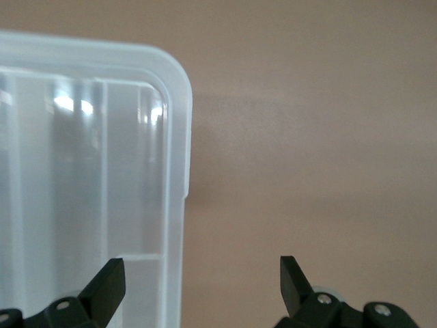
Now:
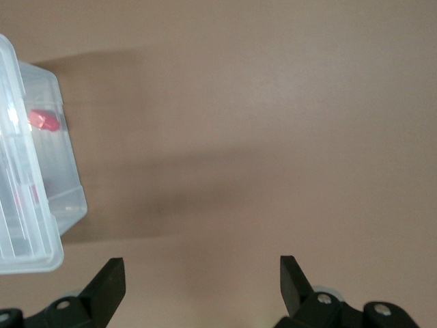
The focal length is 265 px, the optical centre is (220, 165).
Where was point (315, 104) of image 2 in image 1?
[369, 227]
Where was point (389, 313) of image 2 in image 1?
on the gripper
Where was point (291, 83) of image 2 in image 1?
[348, 197]
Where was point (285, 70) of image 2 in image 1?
[346, 179]
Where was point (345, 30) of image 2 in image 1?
[420, 148]
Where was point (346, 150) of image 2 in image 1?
[389, 286]
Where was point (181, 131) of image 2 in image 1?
[191, 231]
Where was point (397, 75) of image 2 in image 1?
out of view
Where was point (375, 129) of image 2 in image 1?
[425, 267]
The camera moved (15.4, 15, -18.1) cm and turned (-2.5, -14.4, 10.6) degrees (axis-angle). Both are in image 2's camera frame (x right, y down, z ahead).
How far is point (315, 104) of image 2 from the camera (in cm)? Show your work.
Match in image 1: (369, 227)
Lens distortion: small
With the camera's turn undone = (369, 227) rotated by (2.5, 14.4, -10.6) degrees = (482, 186)
Shift in x = 482 − 315 = 167 px
Pixels from centre = 482 − 220 = 262 px
Depth = (focal length × move right − pixels from centre × move ahead) ÷ shift = (265 × 15.4 − 262 × (-18.1)) ÷ 167 = (4081 − (-4742.2)) ÷ 167 = 8823.2 ÷ 167 = 52.8 cm
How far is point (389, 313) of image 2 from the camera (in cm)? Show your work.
Match in image 1: it moves with the camera, so can't triangulate
Estimated depth ≈ 9.2 cm
